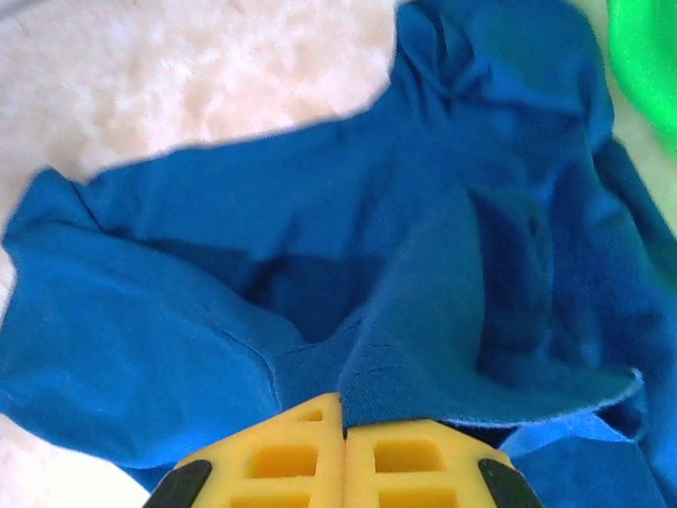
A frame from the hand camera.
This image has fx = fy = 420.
The image puts the point at (127, 386) at a depth of 0.312 m.
Of the point at (23, 295) and the point at (63, 391), nearest the camera position is the point at (63, 391).
The point at (370, 475) has a depth from the camera of 0.060 m.
The point at (126, 334) lies at roughly 0.325 m from the camera.
Ranking the point at (328, 271) and the point at (552, 166) by depth, the farther comes out as the point at (328, 271).
